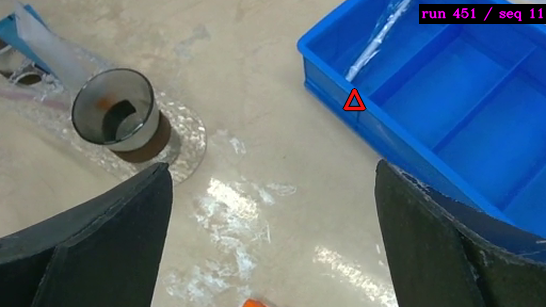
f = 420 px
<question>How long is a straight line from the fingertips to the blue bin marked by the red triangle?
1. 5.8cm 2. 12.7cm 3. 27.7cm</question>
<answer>3.</answer>
